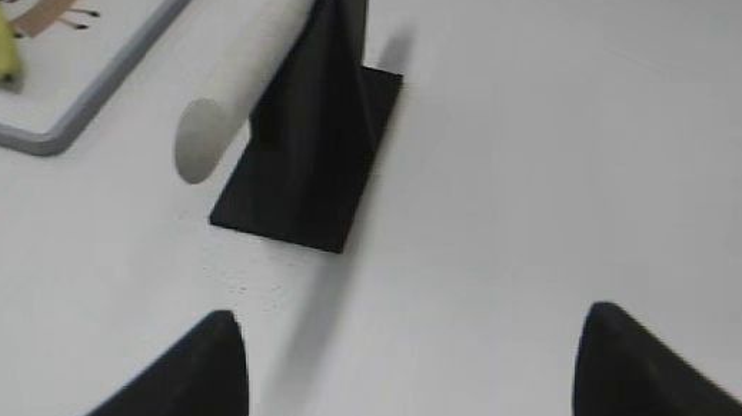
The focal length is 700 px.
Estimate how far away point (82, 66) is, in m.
0.458
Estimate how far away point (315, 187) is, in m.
0.411
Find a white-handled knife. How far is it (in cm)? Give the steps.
Location: (243, 70)
Endpoints: (223, 53), (269, 84)
Apparent size = √((269 - 223)² + (84 - 53)²) = 55 px
Real size ≈ 2.1 cm
Distance from the camera = focal length × real size / apparent size = 700 × 2.1 / 55 = 26.7 cm
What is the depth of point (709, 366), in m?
0.377
